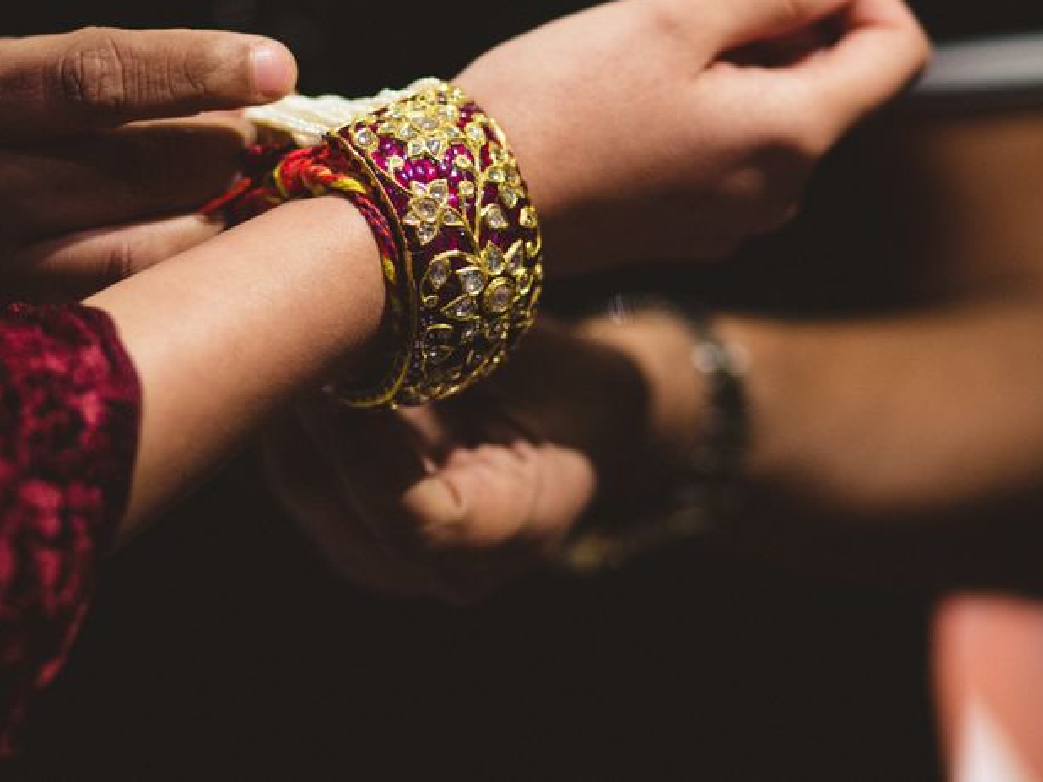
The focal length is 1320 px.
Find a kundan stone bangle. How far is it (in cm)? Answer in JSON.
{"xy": [446, 242], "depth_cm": 27.5}
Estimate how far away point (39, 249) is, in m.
0.291
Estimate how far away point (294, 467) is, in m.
0.344
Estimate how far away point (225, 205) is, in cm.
29.4
